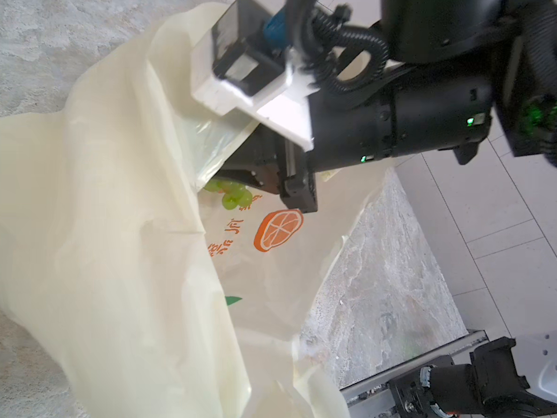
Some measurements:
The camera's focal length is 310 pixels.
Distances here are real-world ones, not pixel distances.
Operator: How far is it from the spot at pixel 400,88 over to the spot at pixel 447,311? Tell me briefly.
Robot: About 674 millimetres, straight-line.
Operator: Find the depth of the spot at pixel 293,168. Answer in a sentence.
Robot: It's roughly 201 millimetres from the lens.
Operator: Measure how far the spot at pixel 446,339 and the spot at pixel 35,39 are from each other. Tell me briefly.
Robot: Roughly 813 millimetres in a straight line.
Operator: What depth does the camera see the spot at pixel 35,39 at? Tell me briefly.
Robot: Around 308 millimetres.
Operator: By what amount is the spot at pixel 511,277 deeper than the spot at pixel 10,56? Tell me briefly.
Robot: By about 484 millimetres.
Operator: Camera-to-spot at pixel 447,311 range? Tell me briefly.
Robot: Close to 737 millimetres.
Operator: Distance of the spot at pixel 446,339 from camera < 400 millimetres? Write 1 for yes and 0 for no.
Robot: 0
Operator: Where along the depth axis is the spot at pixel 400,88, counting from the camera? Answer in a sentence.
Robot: It's 186 millimetres away.
